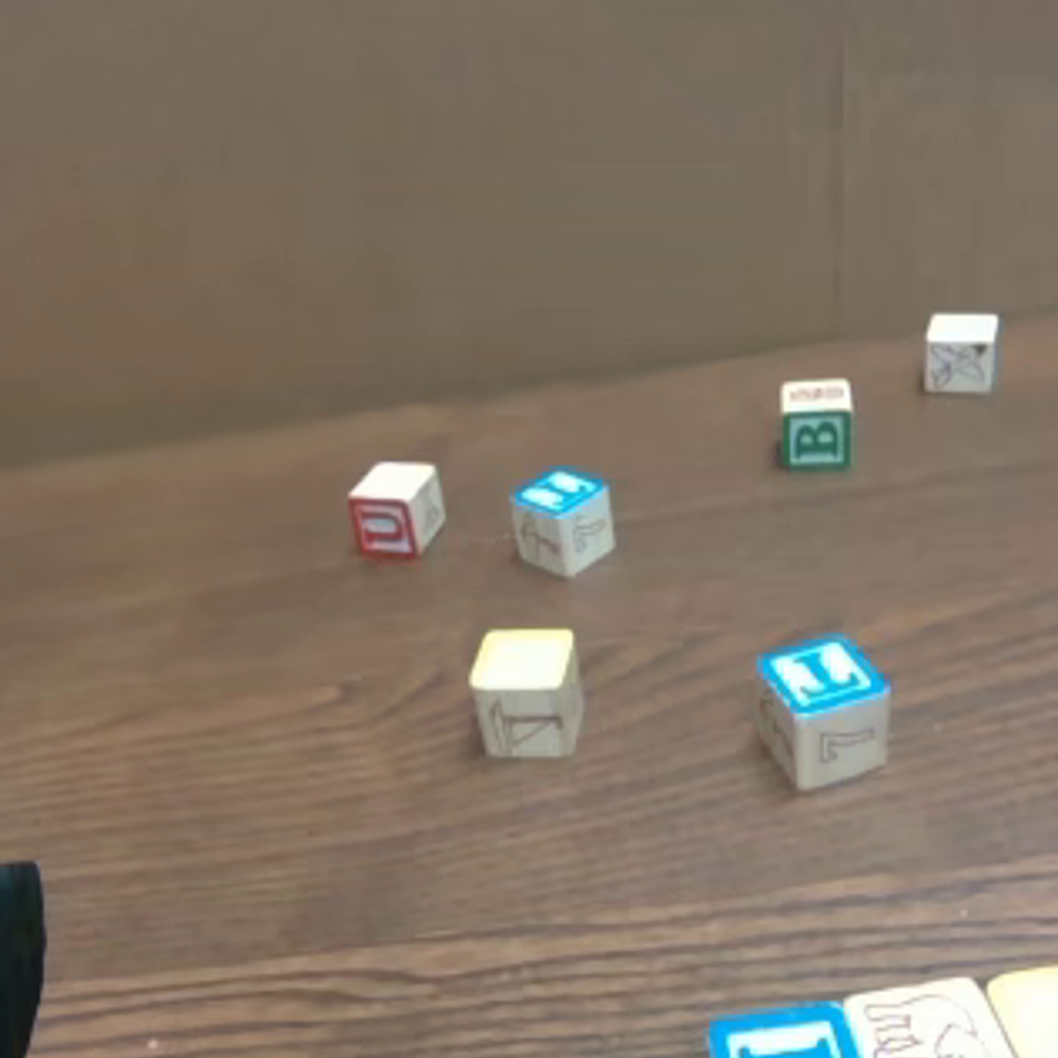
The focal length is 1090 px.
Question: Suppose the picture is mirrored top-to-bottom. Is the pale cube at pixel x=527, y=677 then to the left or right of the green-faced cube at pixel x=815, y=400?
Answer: left

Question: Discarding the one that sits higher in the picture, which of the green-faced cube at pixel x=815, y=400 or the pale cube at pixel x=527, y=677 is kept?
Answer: the pale cube

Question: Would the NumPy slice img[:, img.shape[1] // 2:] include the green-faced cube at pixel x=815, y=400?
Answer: yes

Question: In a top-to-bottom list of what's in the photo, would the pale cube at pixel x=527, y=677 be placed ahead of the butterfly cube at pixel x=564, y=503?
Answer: no

